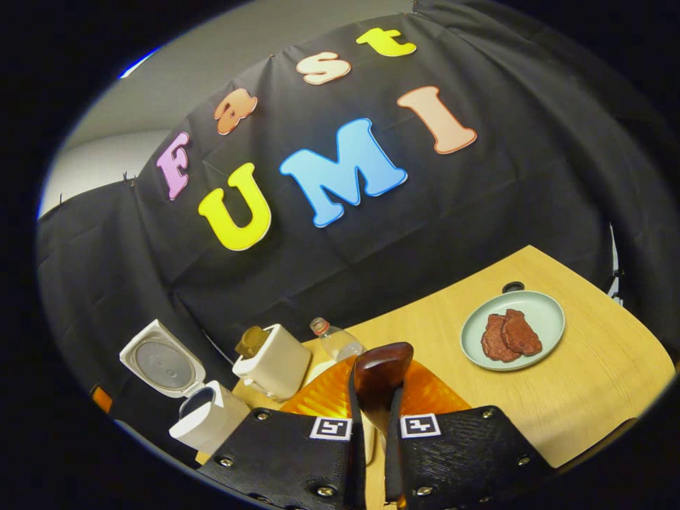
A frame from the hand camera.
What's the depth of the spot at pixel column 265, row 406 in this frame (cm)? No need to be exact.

Approx. 50 cm

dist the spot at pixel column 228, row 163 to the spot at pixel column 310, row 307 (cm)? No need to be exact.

Approx. 71 cm

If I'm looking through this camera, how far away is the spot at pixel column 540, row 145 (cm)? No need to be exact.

Approx. 42 cm

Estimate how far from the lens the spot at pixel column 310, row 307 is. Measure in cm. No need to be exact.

Approx. 81 cm

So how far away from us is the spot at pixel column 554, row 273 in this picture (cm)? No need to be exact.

Approx. 32 cm

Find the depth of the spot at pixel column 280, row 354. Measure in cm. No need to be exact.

Approx. 55 cm

